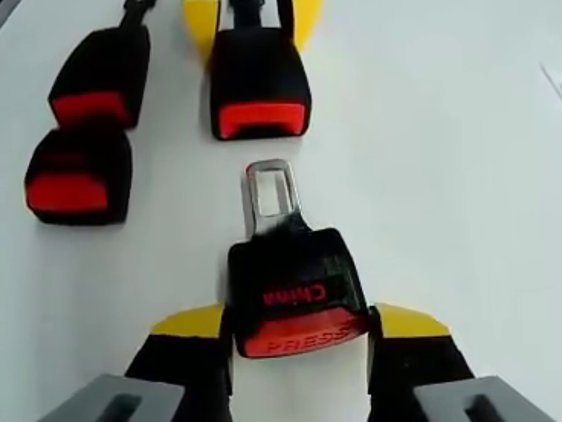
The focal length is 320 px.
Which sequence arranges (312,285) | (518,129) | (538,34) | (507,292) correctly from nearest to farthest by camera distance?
(312,285)
(507,292)
(518,129)
(538,34)

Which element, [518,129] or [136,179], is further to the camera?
[518,129]

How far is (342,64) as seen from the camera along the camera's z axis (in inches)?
8.07

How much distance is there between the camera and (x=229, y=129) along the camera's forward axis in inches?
6.21

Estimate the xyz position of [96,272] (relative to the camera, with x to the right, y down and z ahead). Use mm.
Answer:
(-85, 31, 132)

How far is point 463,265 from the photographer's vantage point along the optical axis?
0.154 meters

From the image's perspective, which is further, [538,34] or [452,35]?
[538,34]

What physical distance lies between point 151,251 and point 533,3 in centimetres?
65.2

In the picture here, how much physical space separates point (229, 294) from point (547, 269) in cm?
19.8

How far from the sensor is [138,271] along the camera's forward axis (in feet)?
0.446

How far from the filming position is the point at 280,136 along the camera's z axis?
16.9 centimetres

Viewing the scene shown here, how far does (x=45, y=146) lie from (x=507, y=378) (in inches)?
10.51

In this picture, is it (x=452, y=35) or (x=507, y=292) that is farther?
(x=452, y=35)

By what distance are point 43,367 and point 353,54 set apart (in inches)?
10.68

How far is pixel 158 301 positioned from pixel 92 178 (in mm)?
60

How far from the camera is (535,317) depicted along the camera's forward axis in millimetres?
145

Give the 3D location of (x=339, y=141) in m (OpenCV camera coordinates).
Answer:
(0.033, -0.039, 0.177)

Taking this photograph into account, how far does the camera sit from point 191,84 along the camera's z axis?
0.598 feet

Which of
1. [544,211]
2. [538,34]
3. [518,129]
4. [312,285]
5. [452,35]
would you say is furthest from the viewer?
[538,34]

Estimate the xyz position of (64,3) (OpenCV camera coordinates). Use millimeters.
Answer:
(-214, -192, 213)

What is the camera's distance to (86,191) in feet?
0.399

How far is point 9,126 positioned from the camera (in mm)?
155

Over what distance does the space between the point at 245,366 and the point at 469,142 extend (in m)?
0.192
